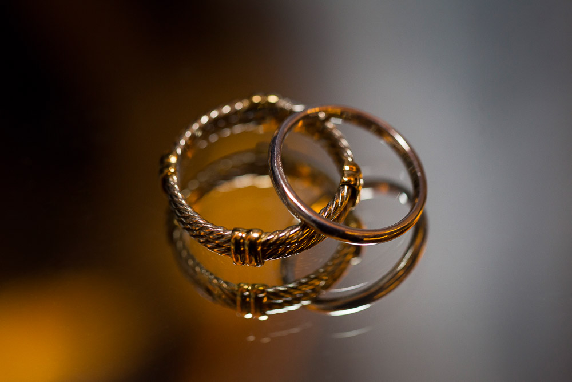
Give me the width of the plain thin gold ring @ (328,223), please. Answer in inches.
0.7 in
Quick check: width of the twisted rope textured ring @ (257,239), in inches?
0.9 in
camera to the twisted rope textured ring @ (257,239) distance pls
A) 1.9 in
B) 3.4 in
B
